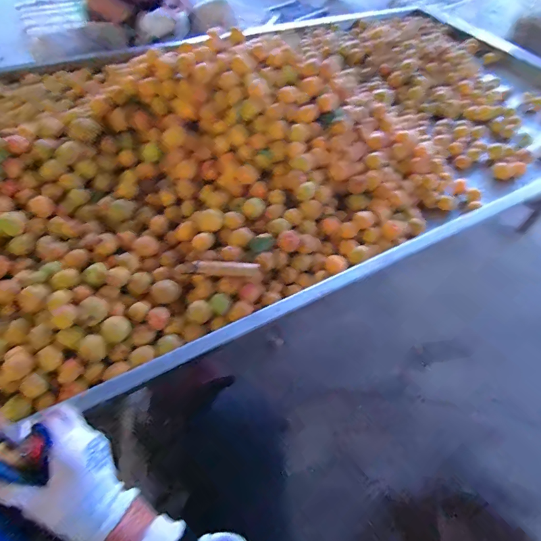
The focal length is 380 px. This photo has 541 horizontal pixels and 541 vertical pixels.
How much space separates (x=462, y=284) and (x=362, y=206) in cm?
69.0

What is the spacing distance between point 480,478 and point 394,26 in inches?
58.90

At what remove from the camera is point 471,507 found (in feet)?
2.749

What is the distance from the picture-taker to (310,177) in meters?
0.759

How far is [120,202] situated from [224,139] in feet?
0.794

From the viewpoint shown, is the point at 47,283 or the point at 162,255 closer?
the point at 47,283

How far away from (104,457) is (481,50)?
1.653 meters

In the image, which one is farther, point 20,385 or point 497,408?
point 497,408

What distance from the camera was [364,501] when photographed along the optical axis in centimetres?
89.3

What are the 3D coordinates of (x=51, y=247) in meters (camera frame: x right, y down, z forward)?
(-0.379, -0.039, 0.656)

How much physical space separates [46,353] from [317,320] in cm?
78.3

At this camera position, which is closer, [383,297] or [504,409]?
[504,409]

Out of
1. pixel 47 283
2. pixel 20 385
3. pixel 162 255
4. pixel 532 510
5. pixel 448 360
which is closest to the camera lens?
pixel 20 385

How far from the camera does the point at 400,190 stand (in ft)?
2.702

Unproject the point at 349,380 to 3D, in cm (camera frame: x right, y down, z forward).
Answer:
(22.3, 31.2, 107.4)

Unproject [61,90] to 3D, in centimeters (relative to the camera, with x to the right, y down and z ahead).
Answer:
(-56.4, -48.6, 102.3)

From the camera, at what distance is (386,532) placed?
33.42 inches

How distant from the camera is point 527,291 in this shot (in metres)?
1.315

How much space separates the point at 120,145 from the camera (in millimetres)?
775

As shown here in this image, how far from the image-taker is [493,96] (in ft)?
4.025

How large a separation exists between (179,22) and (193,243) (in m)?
1.071

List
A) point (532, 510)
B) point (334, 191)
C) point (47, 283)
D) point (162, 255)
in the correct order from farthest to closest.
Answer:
point (532, 510) > point (334, 191) > point (162, 255) > point (47, 283)

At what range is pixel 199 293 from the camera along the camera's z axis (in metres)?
0.644
